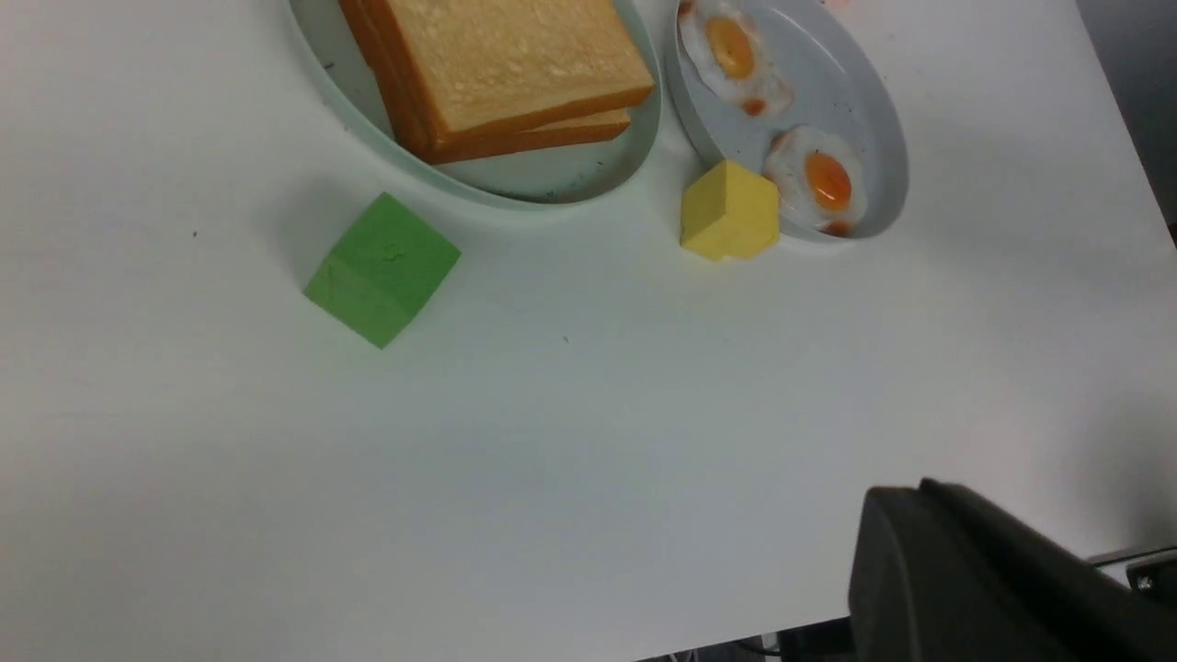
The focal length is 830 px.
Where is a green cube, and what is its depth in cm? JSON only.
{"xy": [382, 268], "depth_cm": 28.4}
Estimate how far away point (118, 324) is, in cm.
26.4
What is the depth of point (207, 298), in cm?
28.2
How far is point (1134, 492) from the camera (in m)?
0.601
